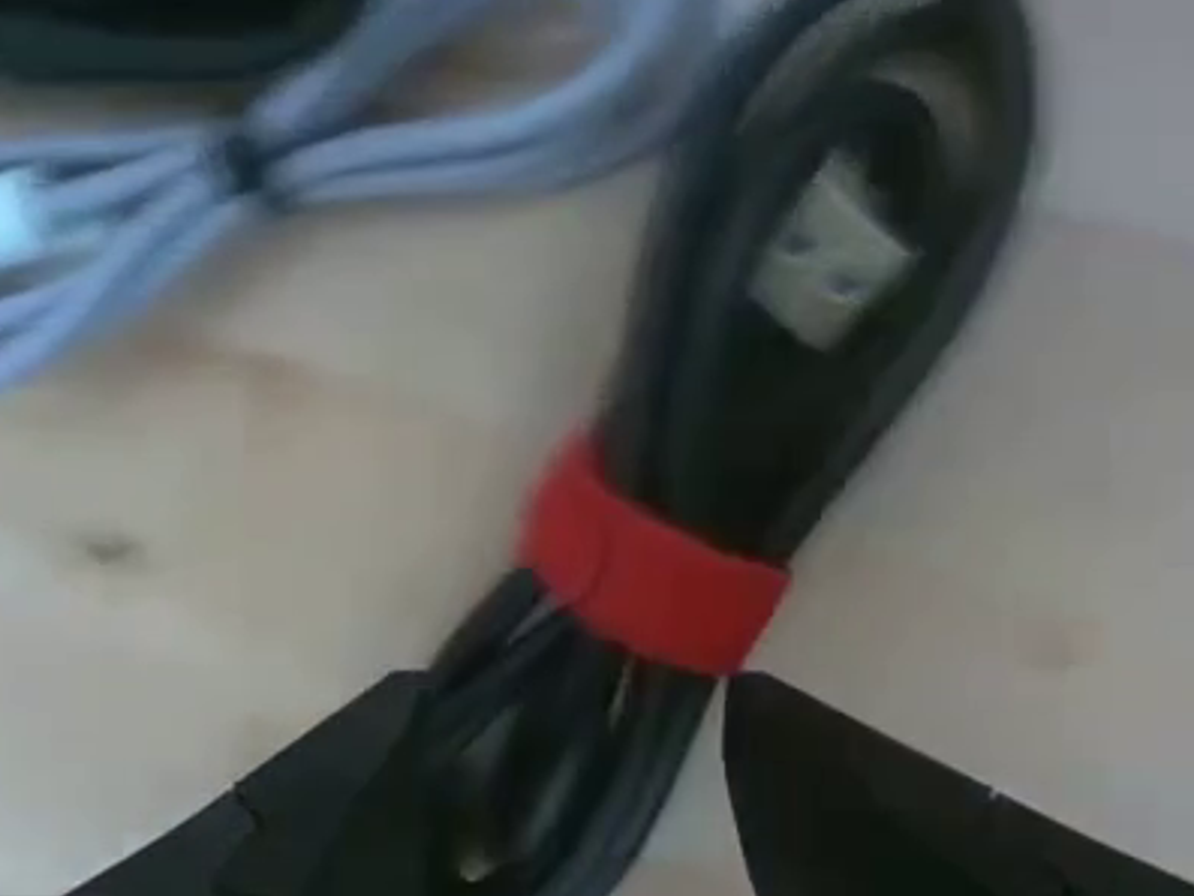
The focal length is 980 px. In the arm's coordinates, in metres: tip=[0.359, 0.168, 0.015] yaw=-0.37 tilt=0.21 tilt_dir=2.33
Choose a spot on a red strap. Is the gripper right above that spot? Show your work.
Red strap: pixel (572, 548)
Where the gripper would land: (587, 680)
Error right in the picture ≈ -0.002 m
Error up in the picture ≈ 0.016 m
Picture right, in the arm's axes = (cos(yaw), sin(yaw)) = (cos(-0.37), sin(-0.37)) = (0.932, -0.362)
Picture up, in the arm's axes = (-sin(yaw), cos(yaw)) = (0.362, 0.932)
Move = error right · picture right + error up · picture up = -0.002 · (0.932, -0.362) + 0.016 · (0.362, 0.932) = (0.004, 0.016) m
Target = tip + move = (0.359, 0.168) + (0.004, 0.016) = (0.363, 0.184) m
Length of the move = √(0.004² + 0.016²) = 0.016 m
Lined up (within 0.02 m)? 0.016 < 0.02, so yes
